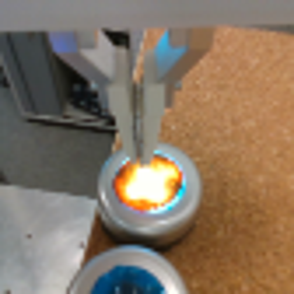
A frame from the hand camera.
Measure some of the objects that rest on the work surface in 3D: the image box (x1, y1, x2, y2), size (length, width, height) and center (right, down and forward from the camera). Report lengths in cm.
1. round silver container: [98, 144, 203, 248]; [6.5, 5.9, 4.1]; [0.1, 3.6, 24.3] cm

